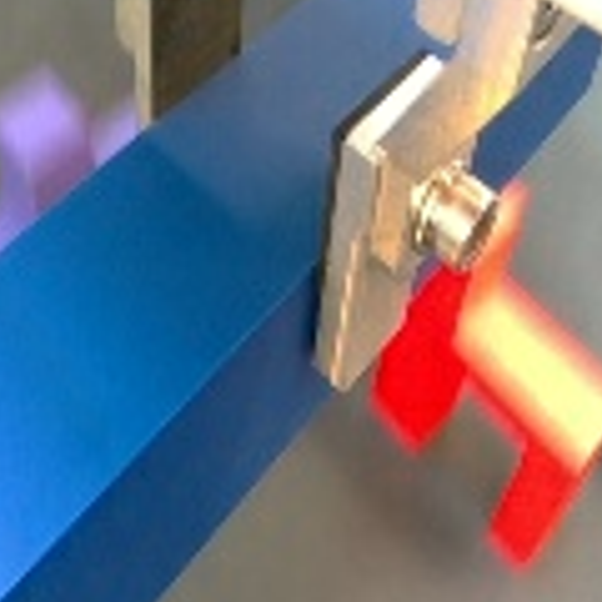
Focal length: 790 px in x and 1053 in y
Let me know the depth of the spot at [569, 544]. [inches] 14.3 inches
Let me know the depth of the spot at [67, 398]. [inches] 4.9 inches
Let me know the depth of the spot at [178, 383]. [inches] 5.0 inches
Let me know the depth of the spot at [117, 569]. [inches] 5.1 inches
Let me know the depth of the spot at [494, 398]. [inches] 12.8 inches
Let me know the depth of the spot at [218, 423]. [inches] 5.4 inches
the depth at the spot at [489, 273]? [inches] 12.7 inches
